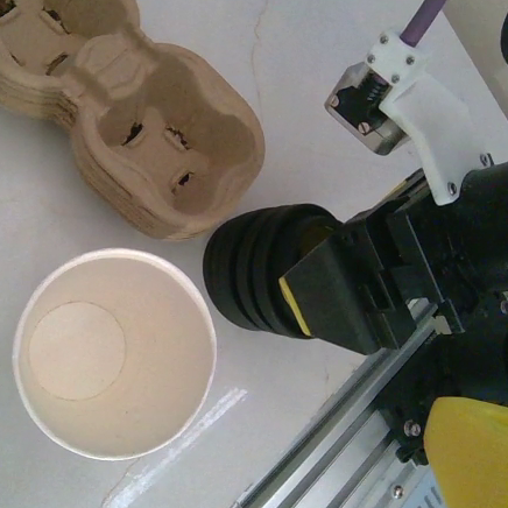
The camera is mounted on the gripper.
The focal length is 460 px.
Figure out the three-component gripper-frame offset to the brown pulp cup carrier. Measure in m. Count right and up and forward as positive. -0.02, 0.01, 0.24
